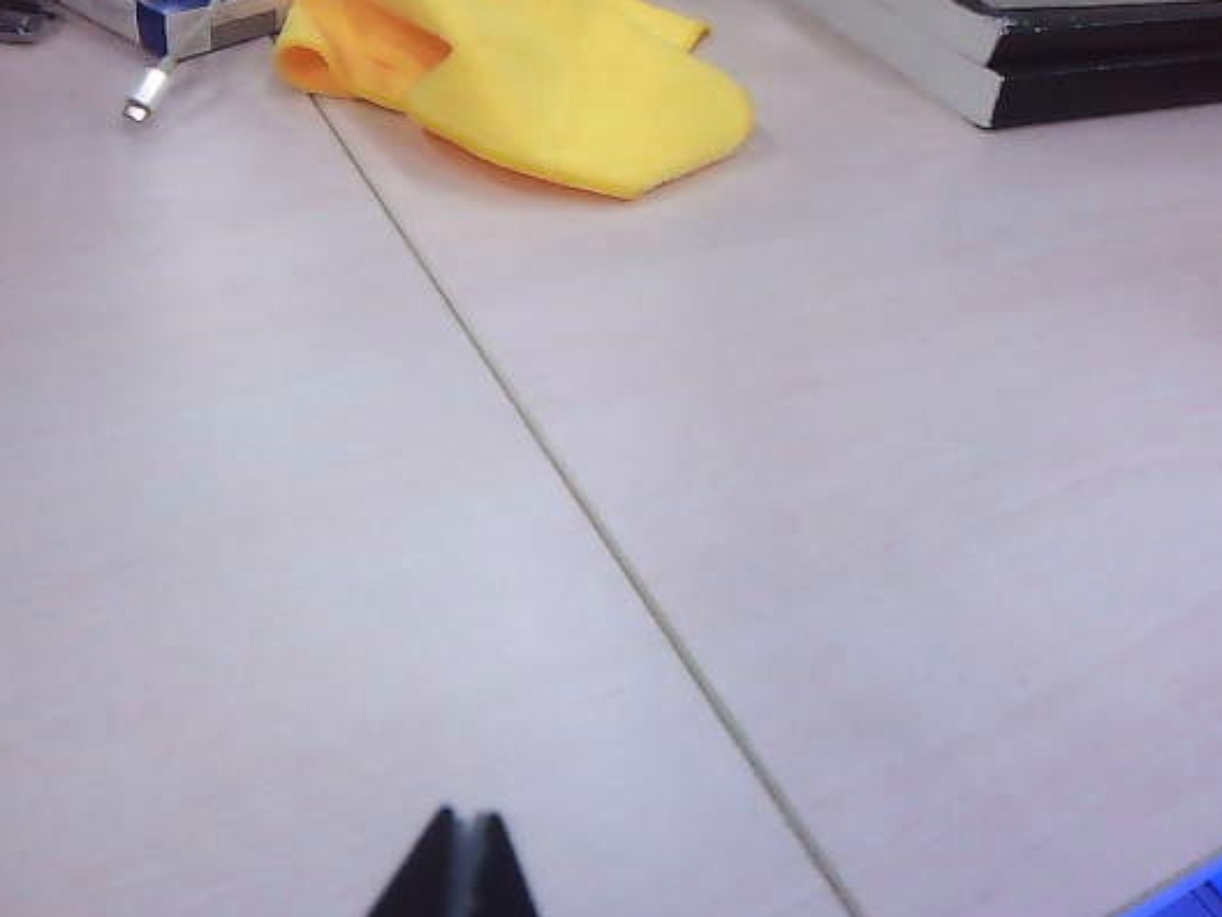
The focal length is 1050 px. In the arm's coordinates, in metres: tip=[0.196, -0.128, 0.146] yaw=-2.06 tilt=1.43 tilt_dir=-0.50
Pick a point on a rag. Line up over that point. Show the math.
Rag: pixel (517, 56)
Spot straight below the gripper: below the image
Offset right in the image: about -0.012 m
Offset up in the image: about 0.390 m
Image right, in the arm's axes = (cos(yaw), sin(yaw)) = (cos(-2.06), sin(-2.06)) = (-0.470, -0.883)
Image up, in the arm's axes = (-sin(yaw), cos(yaw)) = (0.883, -0.470)
Move = offset right * image right + offset up * image up = -0.012 * (-0.470, -0.883) + 0.390 * (0.883, -0.470) = (0.350, -0.173) m
New position = tip + move = (0.196, -0.128) + (0.350, -0.173) = (0.546, -0.301) m
Length of the move = sqrt(0.350^2 + (-0.173)^2) = 0.390 m
Lined up before moving (within 0.02 m)? 0.390 >= 0.02, so no
